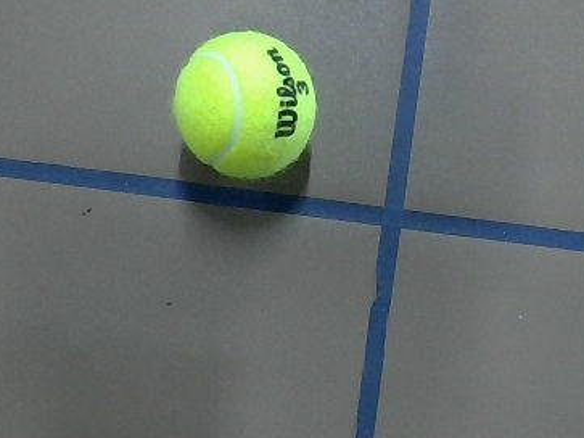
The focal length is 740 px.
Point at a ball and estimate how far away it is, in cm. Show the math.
Location: (245, 94)
Edges: (187, 64), (306, 143)
Size in the image = √((306 - 187)² + (143 - 64)²) = 143 px
Actual size ≈ 6.5 cm
Depth = focal length · actual size / size in the image = 740 · 6.5 / 143 = 33.6 cm
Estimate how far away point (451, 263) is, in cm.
38.8
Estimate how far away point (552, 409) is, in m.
0.38
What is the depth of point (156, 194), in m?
0.39
